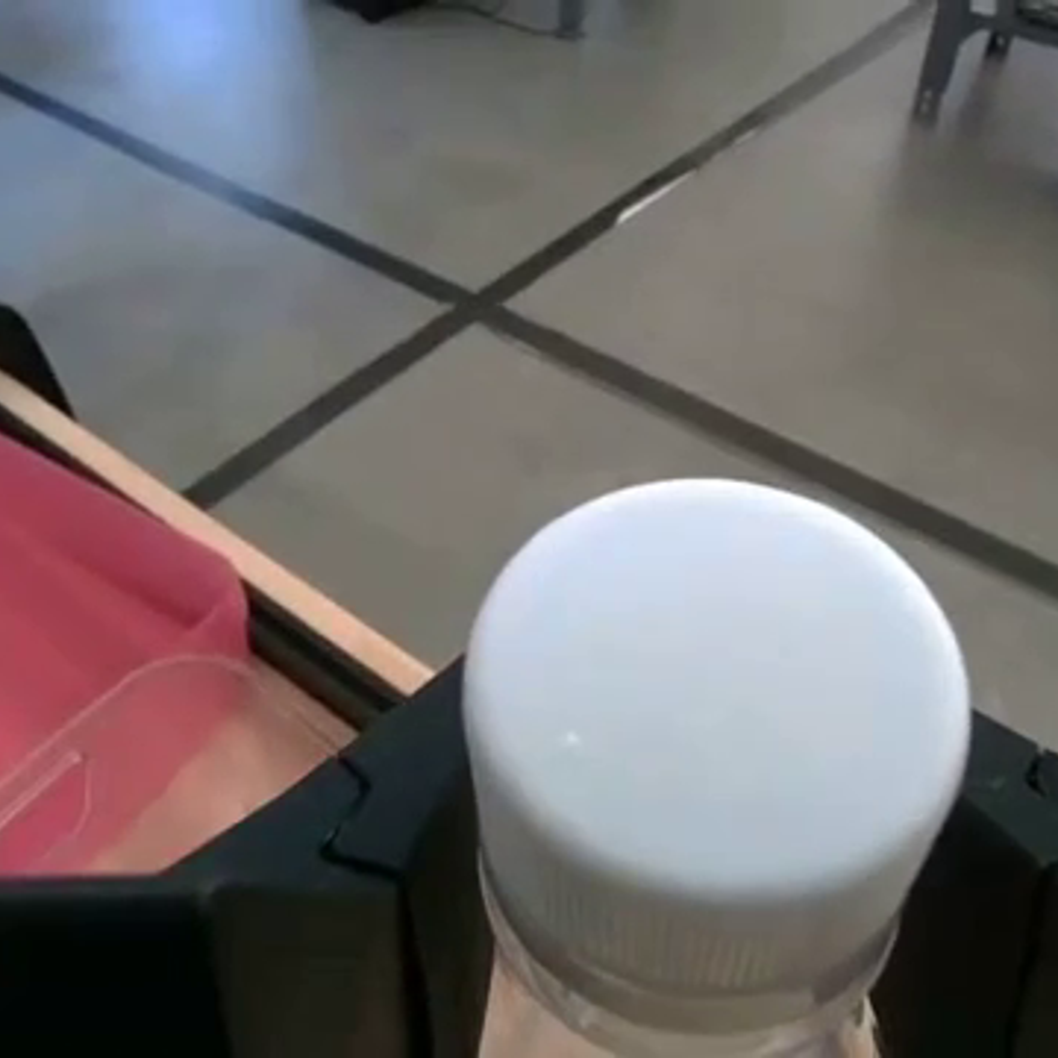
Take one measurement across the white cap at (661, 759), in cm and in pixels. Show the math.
Physical size ~ 3.0 cm
Endpoints: (478, 782), (968, 722)
Size in pixels = sqrt((968 - 478)**2 + (782 - 722)**2) = 494 px
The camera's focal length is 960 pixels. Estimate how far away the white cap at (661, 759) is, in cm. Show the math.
Depth = focal length * physical size / size in pixels = 960 * 3.0 / 494 = 5.8 cm
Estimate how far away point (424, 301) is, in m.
2.131
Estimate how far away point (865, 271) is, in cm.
221.5
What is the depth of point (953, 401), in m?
1.901
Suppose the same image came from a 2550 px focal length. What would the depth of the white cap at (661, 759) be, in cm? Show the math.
Depth = focal length * physical size / size in pixels = 2550 * 3.0 / 494 = 15.5 cm
